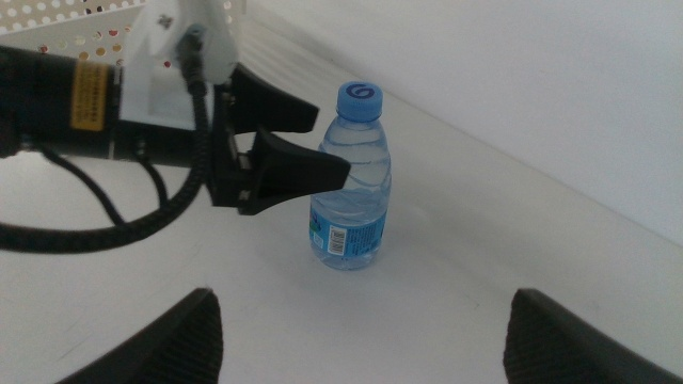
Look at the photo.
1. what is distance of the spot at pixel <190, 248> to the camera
16.8 inches
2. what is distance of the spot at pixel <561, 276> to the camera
17.0 inches
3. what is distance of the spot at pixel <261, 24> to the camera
30.7 inches
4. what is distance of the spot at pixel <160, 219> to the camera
8.0 inches
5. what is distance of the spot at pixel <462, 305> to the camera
15.8 inches
